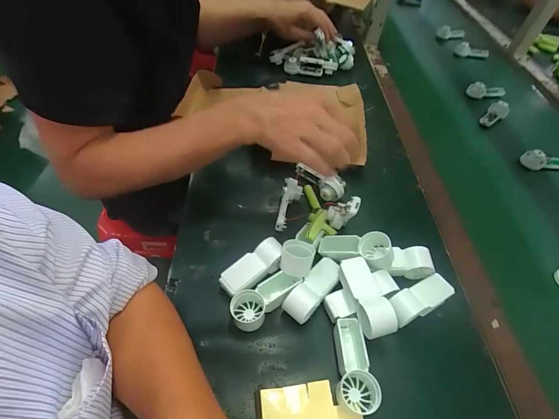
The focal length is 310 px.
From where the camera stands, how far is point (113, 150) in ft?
1.220

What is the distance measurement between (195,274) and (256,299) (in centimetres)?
9.1

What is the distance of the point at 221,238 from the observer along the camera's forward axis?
45.0 centimetres

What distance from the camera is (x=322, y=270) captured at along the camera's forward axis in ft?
1.310

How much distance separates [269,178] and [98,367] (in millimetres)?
356

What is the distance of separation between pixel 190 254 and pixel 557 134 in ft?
2.824

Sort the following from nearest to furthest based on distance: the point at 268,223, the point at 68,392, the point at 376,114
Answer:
1. the point at 68,392
2. the point at 268,223
3. the point at 376,114

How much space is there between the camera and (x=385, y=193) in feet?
1.795

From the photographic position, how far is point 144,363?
0.886 feet

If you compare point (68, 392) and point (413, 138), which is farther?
point (413, 138)

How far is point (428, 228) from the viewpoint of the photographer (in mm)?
504

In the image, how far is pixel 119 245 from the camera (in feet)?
1.113

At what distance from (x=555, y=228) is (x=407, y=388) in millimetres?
485

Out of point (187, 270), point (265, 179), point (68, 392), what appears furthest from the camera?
point (265, 179)

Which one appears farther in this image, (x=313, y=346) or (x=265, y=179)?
(x=265, y=179)

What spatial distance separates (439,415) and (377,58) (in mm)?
832

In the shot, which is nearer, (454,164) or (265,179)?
(265,179)

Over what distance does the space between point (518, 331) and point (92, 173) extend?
0.949 metres

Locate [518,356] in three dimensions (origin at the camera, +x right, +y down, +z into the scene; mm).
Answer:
(278, 171, 352)

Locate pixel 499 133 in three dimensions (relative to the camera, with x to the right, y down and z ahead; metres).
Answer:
(0.484, -0.168, 0.677)

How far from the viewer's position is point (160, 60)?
487mm

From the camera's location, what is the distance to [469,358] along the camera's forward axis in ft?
1.178

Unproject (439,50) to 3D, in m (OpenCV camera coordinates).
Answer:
(0.509, -0.504, 0.982)
